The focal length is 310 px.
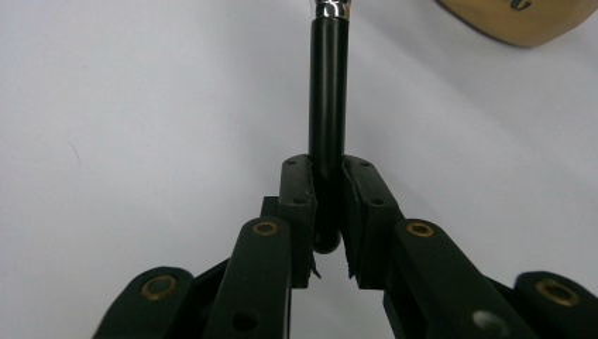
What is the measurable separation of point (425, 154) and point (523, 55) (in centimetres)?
7.4

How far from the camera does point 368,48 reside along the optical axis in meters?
0.156

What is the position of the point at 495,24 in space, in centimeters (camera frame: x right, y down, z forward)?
(9.4, -6.9, 14.3)

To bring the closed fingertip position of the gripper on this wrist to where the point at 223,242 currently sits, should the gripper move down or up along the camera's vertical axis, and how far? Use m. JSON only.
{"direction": "down", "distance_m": 0.026}

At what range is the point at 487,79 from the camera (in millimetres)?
154

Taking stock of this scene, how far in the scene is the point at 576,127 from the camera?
151mm

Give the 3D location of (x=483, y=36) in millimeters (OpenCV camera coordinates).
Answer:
(96, -69, 156)

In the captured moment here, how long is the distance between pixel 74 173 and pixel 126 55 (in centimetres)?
6.4

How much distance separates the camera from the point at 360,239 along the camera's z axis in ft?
0.248

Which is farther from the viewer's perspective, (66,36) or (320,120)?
(66,36)

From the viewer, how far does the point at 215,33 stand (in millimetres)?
157

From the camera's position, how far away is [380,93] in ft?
0.501

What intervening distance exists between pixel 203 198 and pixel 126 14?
10.5cm

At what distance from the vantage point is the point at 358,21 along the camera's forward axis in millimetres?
158

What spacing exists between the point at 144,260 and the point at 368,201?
4.62 inches

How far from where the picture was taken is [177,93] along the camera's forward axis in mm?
153

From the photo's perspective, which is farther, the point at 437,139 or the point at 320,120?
the point at 437,139

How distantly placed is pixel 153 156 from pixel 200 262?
56 millimetres

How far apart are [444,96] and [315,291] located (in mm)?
114

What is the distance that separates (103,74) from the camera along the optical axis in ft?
0.506

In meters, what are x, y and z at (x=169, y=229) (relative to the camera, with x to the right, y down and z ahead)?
(-0.060, 0.028, 0.145)

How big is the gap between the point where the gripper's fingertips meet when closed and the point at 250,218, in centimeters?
4.8

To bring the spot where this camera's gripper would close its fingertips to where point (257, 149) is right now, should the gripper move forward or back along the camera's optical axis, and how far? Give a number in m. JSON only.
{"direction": "forward", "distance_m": 0.037}

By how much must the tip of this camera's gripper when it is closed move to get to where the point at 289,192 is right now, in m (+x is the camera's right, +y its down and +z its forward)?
(-0.011, -0.002, -0.033)
